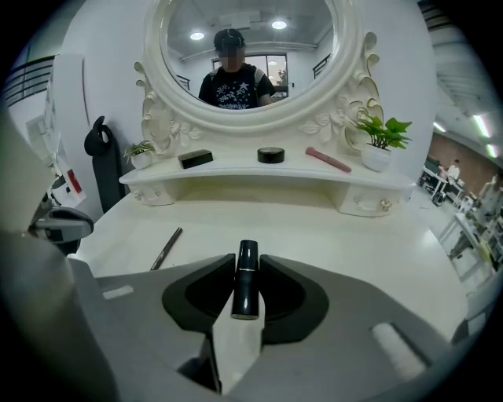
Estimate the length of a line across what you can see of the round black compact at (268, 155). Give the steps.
Physical size ≈ 4.6 cm
Opposite edges: (257, 155), (284, 155)
Size in the image = 284 − 257 = 27 px
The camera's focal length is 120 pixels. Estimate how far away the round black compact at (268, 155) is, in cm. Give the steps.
Distance from the camera = focal length × physical size / size in the image = 120 × 4.6 / 27 = 20.4 cm
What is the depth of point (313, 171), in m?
0.165
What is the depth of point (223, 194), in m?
0.295
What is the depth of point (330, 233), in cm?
17.3
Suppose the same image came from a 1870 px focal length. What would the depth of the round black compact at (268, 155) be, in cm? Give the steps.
Distance from the camera = focal length × physical size / size in the image = 1870 × 4.6 / 27 = 318.6 cm
